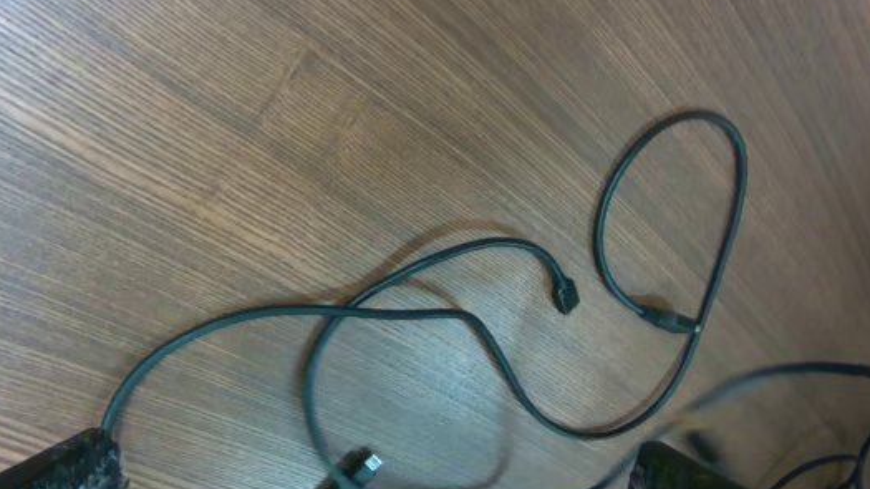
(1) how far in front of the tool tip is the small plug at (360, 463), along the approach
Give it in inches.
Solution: 6.9 in.
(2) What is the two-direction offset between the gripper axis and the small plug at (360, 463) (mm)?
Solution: Left 13 mm; down 179 mm.
